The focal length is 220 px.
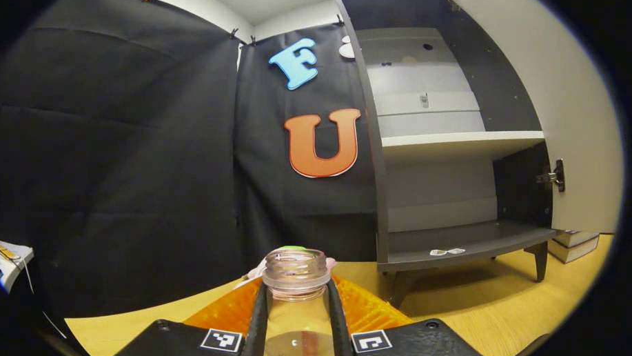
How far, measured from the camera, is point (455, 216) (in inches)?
19.36

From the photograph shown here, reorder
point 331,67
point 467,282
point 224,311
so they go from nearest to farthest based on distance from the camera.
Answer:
point 224,311 → point 467,282 → point 331,67

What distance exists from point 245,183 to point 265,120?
1.069 ft

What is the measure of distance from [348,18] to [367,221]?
67.8 centimetres

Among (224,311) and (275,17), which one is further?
(275,17)

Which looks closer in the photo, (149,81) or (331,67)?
(149,81)

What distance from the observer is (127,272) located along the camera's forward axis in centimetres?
49.7

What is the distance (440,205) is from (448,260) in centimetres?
27.1

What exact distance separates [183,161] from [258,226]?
42.9 cm

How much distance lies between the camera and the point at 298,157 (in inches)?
33.14

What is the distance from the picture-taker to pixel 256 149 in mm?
898

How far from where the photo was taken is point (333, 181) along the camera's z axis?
0.781m

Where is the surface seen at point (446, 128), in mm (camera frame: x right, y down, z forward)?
(368, -156, 526)

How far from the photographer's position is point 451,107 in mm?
521

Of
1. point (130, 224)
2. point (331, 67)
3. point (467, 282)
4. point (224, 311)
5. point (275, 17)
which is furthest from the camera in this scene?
point (275, 17)

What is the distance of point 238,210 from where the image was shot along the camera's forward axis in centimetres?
89.2

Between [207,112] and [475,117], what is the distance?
0.982m

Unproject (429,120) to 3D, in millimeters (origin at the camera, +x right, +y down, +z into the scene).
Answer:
(321, -182, 542)

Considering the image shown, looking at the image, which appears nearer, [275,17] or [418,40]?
[418,40]

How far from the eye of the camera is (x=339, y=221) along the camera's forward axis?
0.762 m

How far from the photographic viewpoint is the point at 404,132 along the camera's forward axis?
0.562 metres

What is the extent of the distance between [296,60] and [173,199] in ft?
2.963

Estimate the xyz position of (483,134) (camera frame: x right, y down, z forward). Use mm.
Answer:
(265, -77, 268)
